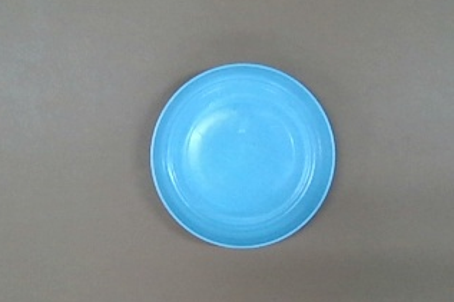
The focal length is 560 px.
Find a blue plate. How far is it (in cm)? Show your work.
Pixel: (242, 156)
Edge pixels: (149, 156), (335, 156)
Apparent size = 335 − 149 = 186 px
True size ≈ 20.1 cm
Distance from the camera = focal length × true size / apparent size = 560 × 20.1 / 186 = 60.5 cm
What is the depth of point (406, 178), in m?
0.635
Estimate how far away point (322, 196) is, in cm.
60.5
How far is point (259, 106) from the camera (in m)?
0.615
